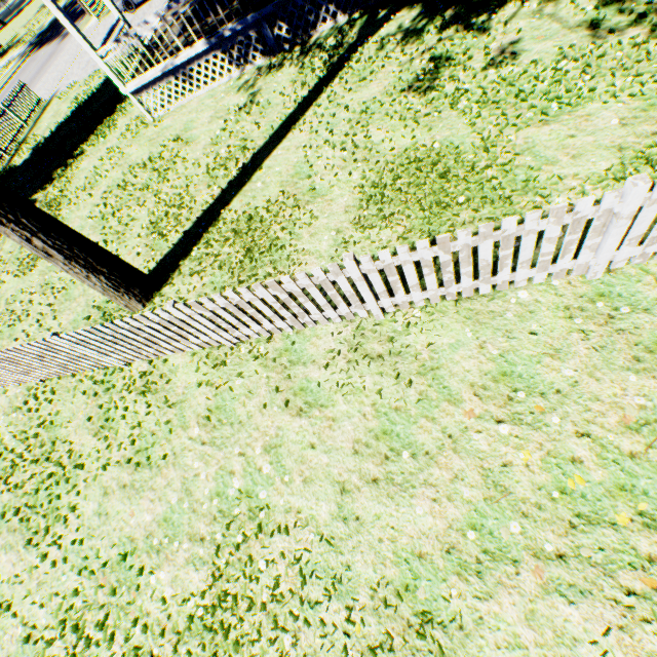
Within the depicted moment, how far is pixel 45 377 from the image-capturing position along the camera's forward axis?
269 inches

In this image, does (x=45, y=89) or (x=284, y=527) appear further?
(x=45, y=89)

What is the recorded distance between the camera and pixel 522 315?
3930 millimetres

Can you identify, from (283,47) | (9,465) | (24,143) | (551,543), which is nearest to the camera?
(551,543)

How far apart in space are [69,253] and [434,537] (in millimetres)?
6834

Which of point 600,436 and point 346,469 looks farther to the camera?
point 346,469

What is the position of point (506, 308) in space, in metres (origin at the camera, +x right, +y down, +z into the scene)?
(2.19, -0.25, 4.04)

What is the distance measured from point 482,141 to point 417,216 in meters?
1.67

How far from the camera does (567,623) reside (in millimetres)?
2742

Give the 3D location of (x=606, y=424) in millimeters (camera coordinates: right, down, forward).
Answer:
(2703, 934, 3197)

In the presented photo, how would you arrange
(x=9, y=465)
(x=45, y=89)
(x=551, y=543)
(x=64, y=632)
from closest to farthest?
(x=551, y=543) < (x=64, y=632) < (x=9, y=465) < (x=45, y=89)

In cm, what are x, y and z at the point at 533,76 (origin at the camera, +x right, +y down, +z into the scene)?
(337, -415, 541)

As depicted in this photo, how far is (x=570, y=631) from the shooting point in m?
2.71

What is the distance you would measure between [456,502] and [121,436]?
17.4 ft

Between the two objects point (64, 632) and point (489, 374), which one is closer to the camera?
point (489, 374)

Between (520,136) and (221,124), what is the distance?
7782 mm

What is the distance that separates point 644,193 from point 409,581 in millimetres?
4097

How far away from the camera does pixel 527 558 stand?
3.00 metres

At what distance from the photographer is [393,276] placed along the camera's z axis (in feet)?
12.3

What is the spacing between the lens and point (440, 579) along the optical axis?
3.18 meters

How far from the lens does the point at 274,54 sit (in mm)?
9719

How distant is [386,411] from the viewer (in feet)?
13.3

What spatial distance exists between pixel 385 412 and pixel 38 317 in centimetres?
943
